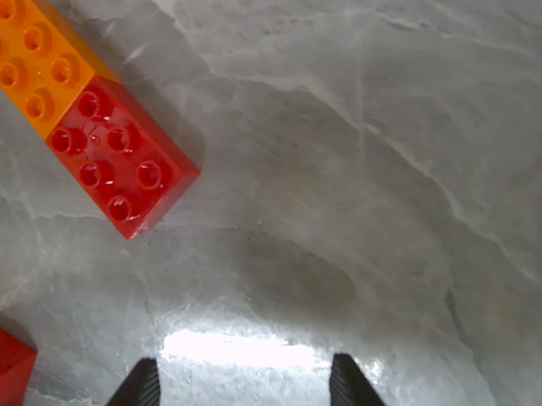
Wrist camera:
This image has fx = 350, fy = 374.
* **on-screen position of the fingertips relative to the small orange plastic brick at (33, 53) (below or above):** Below
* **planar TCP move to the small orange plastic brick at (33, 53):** Left 8cm and up 7cm
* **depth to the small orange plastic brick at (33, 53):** 13cm
